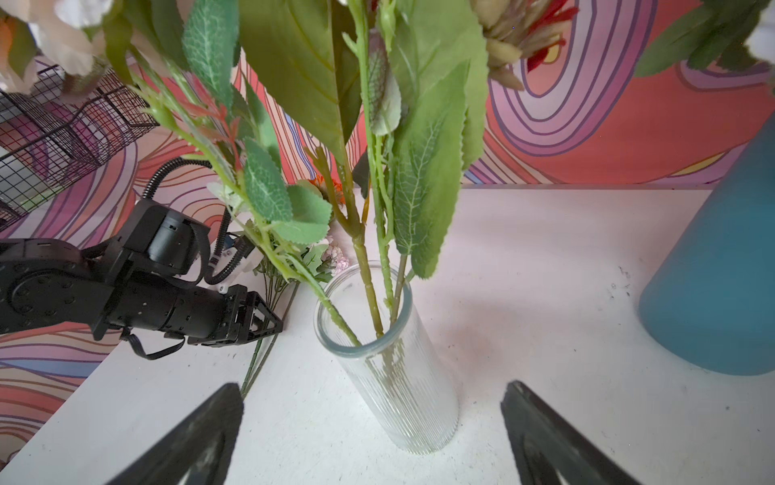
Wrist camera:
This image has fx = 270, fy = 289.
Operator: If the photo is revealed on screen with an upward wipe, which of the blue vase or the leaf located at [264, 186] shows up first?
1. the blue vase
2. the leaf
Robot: 1
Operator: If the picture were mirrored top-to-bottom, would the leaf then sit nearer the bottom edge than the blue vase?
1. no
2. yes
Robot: 2
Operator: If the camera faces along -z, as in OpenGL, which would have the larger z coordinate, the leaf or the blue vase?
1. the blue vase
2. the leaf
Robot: 2
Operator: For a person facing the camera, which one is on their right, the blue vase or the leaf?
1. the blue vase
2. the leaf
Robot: 2
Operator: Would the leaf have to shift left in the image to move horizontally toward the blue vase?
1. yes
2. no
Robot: 2
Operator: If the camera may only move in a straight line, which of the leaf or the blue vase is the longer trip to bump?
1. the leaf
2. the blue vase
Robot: 2
